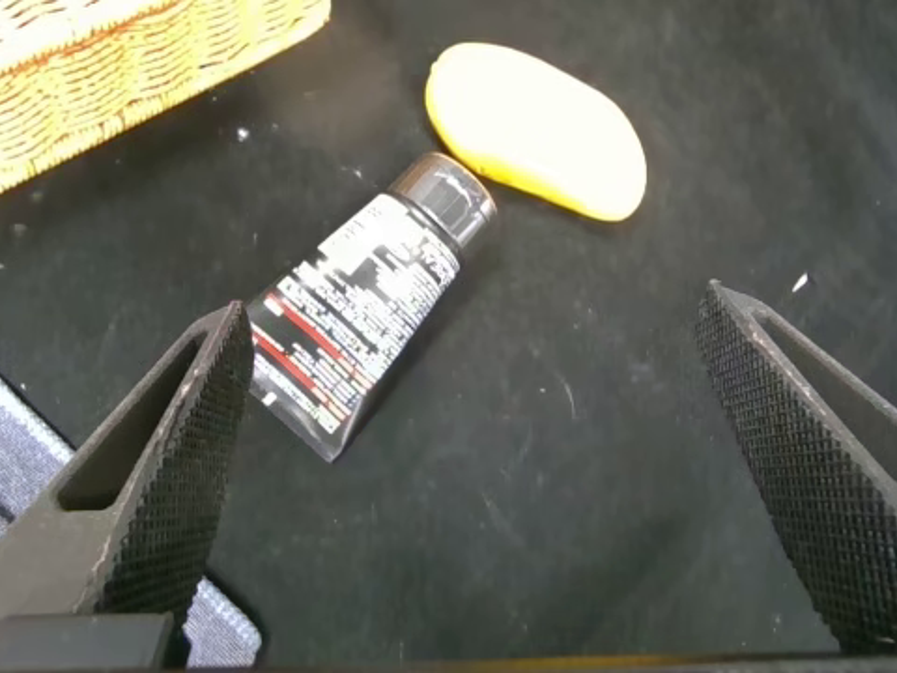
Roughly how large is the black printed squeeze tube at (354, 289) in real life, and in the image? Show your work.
Physical size ~ 13.0 cm
Opposite edges: (274, 412), (442, 155)
Apparent size = sqrt((442 - 274)**2 + (412 - 155)**2) = 307 px
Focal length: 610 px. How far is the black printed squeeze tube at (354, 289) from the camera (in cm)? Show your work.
Depth = focal length * physical size / apparent size = 610 * 13.0 / 307 = 25.8 cm
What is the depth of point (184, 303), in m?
0.26
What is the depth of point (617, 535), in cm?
27.5
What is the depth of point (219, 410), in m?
0.10
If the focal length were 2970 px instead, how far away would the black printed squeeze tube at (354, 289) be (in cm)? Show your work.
Depth = focal length * physical size / apparent size = 2970 * 13.0 / 307 = 125.8 cm
